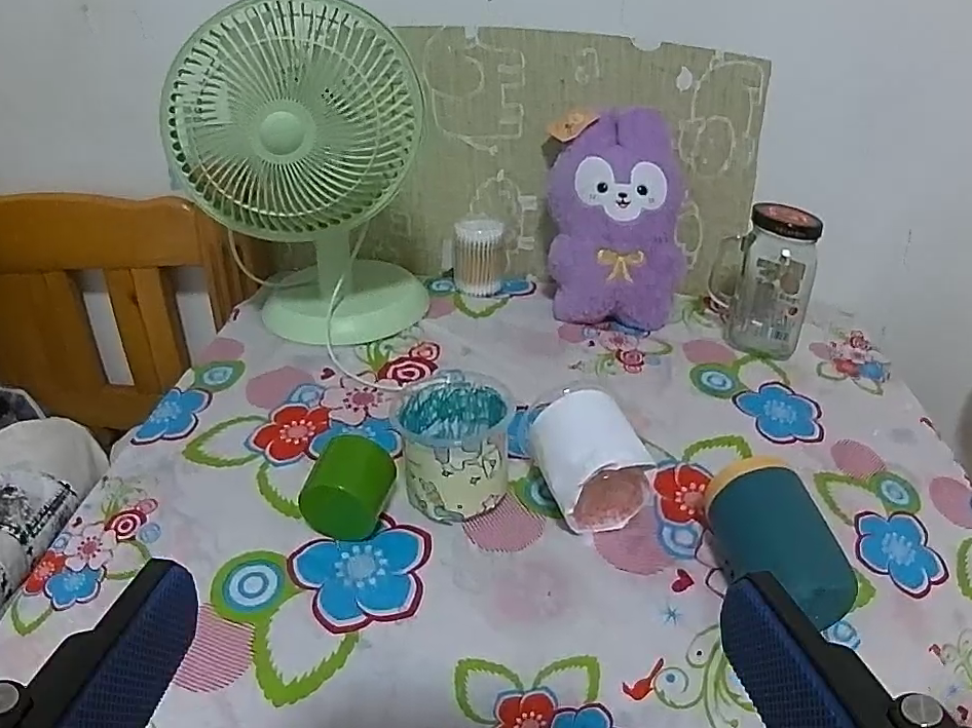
Q: Can I get the width of the small container at pixel (456, 416)? Give it in centimetres.
A: 6.3
Q: Compare the depth of the small container at pixel (456, 416) and the purple plush toy at pixel (615, 259). Which is farther?
A: purple plush toy
Q: how long the small container at pixel (456, 416) is? Give it in centimetres.
A: 9.9
Q: What's the distance from my viewpoint to the green desk fan at pixel (291, 102)? Give it in centimetres.
A: 43.9
